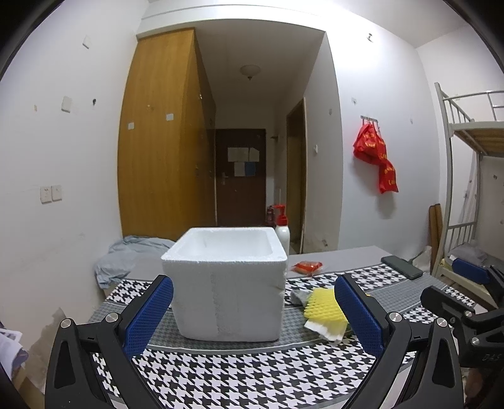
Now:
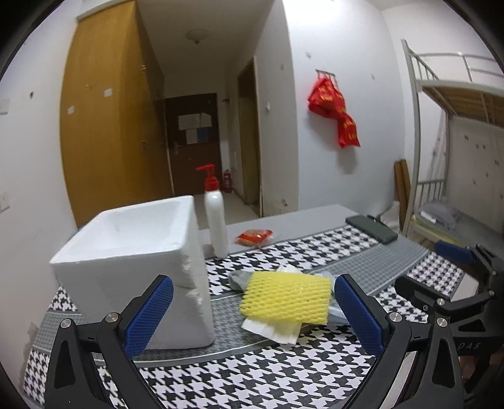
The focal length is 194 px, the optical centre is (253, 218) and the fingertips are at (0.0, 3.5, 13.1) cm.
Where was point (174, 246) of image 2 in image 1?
[280, 258]
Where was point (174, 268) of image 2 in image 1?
[277, 273]
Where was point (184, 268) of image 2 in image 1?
[283, 274]
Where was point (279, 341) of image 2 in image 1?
[329, 339]
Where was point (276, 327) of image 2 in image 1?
[329, 328]
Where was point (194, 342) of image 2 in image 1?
[266, 336]
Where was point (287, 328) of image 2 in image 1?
[336, 329]
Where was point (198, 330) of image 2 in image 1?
[275, 325]
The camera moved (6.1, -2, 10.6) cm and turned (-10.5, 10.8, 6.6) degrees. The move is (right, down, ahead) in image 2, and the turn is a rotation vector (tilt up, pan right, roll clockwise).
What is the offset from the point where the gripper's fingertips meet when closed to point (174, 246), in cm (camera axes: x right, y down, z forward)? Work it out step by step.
Match in image 1: (280, 258)
Lens distortion: too large to triangulate
Estimated depth ≈ 15.7 cm
Right of the camera ≈ -6.8 cm
Down from the camera ≈ 2.4 cm
From the fingertips = (right, down, depth) - fingertips = (-6.8, 2.4, 15.7) - (0.0, 3.5, 13.1) = (-6.8, -1.1, 2.6) cm
If I closed now, would that point be between the fingertips? no
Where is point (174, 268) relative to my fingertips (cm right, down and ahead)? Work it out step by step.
Match in image 1: (277, 273)
Lens distortion: too large to triangulate
Estimated depth ≈ 15.9 cm
Right of the camera ≈ -7.1 cm
Down from the camera ≈ 4.5 cm
From the fingertips = (right, down, depth) - fingertips = (-7.1, 4.5, 15.9) - (0.0, 3.5, 13.1) = (-7.1, 1.0, 2.8) cm
If I closed now, would that point be between the fingertips? no
